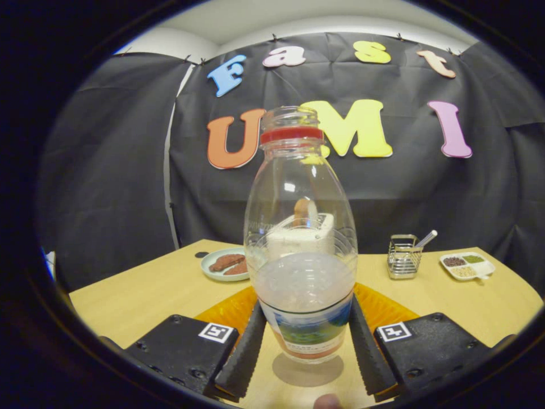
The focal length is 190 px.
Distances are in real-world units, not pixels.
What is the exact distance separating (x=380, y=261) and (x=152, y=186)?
45.66 inches

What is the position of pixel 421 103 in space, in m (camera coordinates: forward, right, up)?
(0.458, 0.571, 0.497)

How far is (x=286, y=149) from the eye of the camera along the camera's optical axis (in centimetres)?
9.6

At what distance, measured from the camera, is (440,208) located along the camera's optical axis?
0.467 metres

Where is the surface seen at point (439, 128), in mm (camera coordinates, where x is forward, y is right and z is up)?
(433, 610, 356)

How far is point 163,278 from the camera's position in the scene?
455 mm

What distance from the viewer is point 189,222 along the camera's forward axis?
3.248ft

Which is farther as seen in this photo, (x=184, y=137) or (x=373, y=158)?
(x=184, y=137)

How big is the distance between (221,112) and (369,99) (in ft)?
2.417

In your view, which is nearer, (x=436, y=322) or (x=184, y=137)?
(x=436, y=322)

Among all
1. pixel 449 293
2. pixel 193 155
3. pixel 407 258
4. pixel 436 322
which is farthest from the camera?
pixel 193 155

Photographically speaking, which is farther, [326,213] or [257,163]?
[257,163]

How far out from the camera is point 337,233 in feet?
0.294

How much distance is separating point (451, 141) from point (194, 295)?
1.010 meters

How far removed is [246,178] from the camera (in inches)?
31.21

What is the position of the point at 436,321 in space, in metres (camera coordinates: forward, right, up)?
(0.046, 0.080, -0.070)

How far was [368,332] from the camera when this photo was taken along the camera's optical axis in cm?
6.4

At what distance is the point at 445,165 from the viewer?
1.444ft

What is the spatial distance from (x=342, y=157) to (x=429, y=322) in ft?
2.137

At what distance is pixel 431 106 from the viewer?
1.413 ft

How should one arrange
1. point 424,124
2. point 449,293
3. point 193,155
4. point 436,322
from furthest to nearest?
point 193,155, point 424,124, point 449,293, point 436,322

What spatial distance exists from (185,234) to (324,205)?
109.5 cm

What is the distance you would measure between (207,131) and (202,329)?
1.051 meters
